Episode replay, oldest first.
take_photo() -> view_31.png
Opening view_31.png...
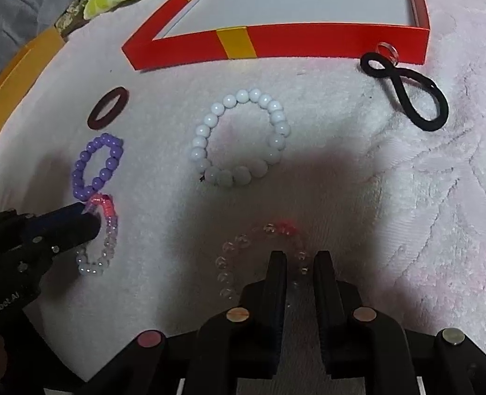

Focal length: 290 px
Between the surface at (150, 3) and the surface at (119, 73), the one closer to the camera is the surface at (119, 73).
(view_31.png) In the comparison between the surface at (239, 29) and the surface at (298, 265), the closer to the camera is the surface at (298, 265).
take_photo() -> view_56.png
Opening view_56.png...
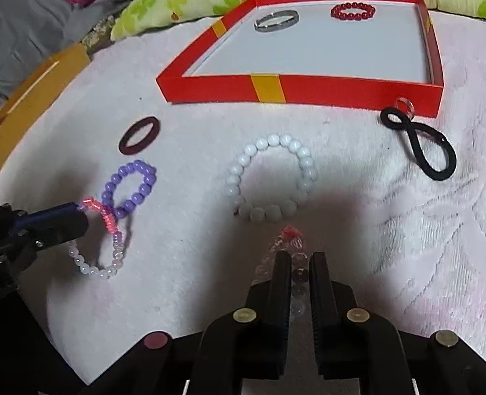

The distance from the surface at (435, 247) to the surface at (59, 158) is 16.0 inches.
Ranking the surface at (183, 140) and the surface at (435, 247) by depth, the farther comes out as the surface at (183, 140).
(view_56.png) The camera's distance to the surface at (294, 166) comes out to 7.6 inches.
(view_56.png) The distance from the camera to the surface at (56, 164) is 12.5 inches.
